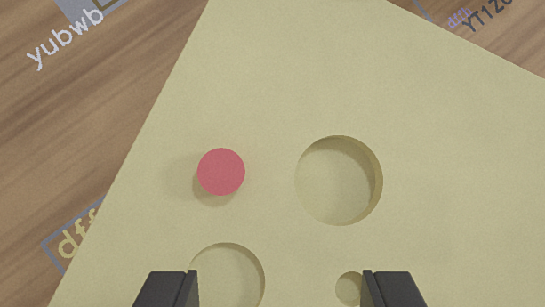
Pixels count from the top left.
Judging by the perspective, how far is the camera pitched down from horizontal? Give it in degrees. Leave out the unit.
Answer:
85
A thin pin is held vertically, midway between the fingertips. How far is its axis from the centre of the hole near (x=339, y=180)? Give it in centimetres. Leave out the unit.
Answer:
4
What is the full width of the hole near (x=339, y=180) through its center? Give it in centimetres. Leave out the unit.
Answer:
3
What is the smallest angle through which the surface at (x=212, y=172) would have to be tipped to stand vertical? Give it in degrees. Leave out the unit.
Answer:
90
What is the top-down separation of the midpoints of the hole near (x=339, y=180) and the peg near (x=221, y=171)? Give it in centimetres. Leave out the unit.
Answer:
4
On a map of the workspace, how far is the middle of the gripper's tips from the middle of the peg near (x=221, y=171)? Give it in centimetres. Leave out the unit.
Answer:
4
